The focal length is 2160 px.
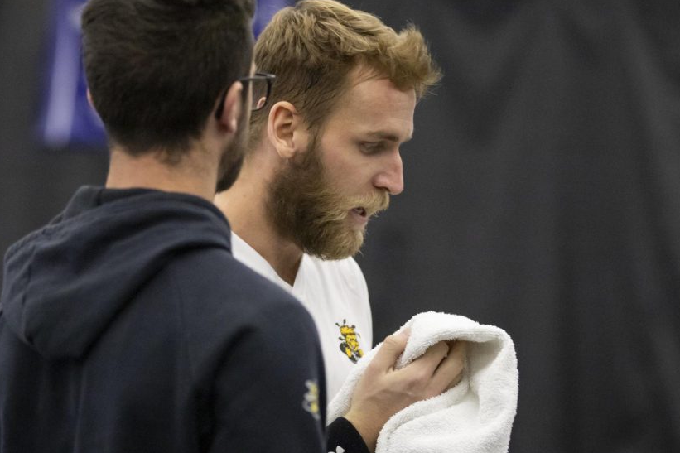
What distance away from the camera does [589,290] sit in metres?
8.67

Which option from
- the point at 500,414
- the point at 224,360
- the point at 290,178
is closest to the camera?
the point at 224,360

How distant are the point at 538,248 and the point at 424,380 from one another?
5160 millimetres

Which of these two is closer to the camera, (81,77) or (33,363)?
(33,363)

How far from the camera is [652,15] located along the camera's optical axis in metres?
8.75

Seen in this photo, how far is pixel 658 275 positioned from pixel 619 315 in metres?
0.25

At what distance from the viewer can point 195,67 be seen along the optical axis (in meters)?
2.59

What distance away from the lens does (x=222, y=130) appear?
8.86 ft

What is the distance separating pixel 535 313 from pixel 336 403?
5.04 meters

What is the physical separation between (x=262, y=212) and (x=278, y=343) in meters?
1.81

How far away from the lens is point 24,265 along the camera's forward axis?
2677mm

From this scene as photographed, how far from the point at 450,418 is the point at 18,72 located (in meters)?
5.73

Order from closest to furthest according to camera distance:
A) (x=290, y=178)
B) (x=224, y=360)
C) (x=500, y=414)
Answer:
(x=224, y=360), (x=500, y=414), (x=290, y=178)

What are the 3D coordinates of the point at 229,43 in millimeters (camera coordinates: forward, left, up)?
(2638, 134, 223)

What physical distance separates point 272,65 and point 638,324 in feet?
14.9

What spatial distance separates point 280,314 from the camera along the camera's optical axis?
2.43 metres

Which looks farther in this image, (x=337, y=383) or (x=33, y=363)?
(x=337, y=383)

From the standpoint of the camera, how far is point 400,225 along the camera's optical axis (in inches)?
345

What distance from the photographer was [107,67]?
2601 mm

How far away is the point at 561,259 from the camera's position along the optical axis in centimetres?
871

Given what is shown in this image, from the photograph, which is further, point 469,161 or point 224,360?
point 469,161

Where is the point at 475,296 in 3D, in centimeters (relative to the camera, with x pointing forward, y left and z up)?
(871, -55, -28)

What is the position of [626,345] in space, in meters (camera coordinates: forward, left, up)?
(8.60, -1.14, -0.48)
